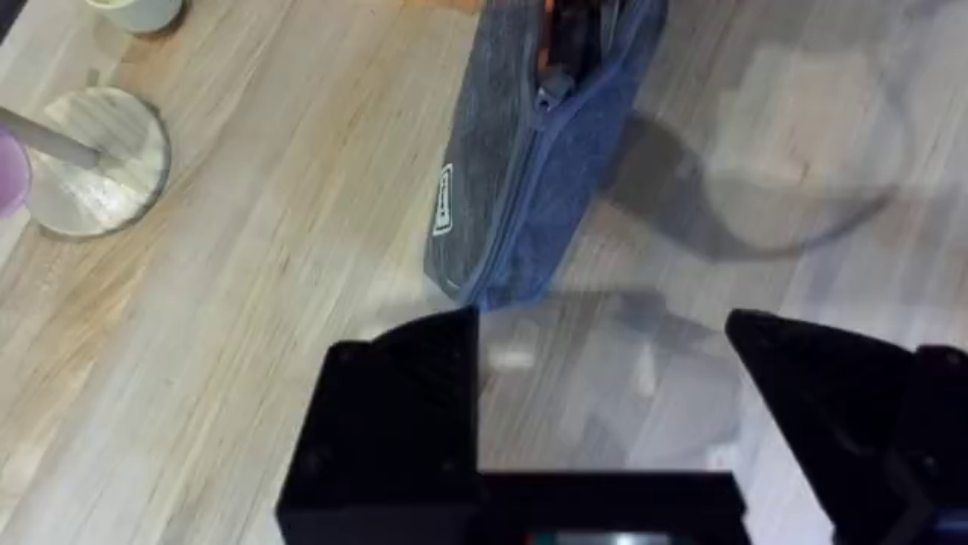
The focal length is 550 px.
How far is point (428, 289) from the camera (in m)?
0.340
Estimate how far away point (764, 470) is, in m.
0.313
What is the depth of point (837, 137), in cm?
33.7
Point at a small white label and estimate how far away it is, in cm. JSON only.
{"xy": [442, 214], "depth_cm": 31.6}
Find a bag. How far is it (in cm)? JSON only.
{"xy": [560, 59], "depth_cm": 25.5}
